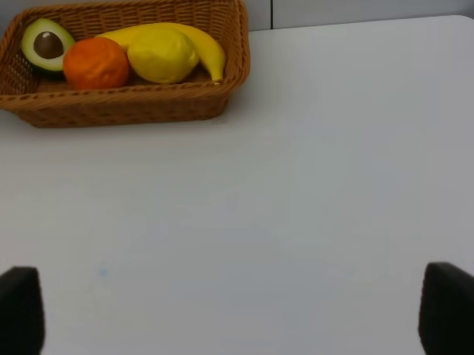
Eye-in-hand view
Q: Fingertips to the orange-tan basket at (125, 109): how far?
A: 43.0 cm
